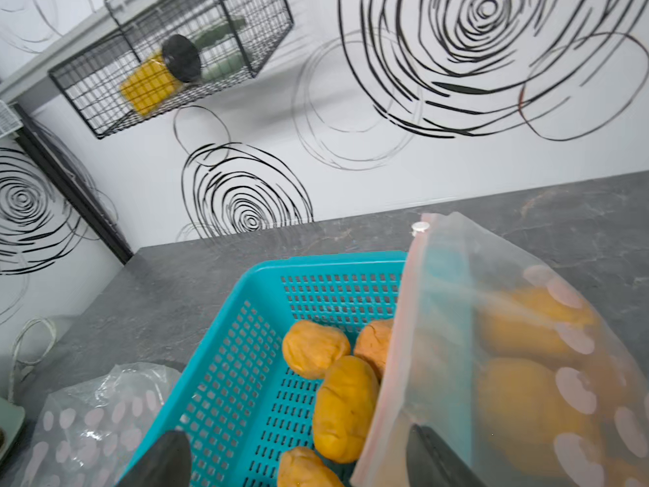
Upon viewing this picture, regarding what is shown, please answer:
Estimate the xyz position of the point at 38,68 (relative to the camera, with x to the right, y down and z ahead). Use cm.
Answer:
(-51.3, -29.1, 55.7)

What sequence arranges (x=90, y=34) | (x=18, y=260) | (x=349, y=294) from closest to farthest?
(x=349, y=294) < (x=90, y=34) < (x=18, y=260)

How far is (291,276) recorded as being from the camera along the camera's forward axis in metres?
0.41

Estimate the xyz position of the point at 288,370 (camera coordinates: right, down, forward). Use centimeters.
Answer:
(-4.8, 15.2, 41.5)

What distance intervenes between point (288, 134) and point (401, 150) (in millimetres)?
191

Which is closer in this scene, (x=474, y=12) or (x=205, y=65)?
(x=205, y=65)

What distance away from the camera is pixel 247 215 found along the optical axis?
70.8cm

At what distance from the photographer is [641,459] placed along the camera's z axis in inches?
7.61

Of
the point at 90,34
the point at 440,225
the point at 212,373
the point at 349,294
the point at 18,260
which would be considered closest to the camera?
the point at 440,225

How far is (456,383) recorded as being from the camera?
0.616 feet

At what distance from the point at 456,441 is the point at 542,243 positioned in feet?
1.15

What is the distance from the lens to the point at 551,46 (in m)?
0.42

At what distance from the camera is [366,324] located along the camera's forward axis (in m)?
0.39

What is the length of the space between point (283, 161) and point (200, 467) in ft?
1.51

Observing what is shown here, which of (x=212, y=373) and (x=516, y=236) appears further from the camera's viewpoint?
(x=516, y=236)

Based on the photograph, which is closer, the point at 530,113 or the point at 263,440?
the point at 263,440

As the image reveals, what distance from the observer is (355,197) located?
609mm

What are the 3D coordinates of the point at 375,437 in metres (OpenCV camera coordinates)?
(0.021, 0.077, 0.140)

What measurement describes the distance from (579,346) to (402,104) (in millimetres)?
375

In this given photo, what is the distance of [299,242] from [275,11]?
337 millimetres

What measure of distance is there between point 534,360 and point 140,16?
1.946ft

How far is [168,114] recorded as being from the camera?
2.010 ft

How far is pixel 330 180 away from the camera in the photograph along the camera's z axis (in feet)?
1.99
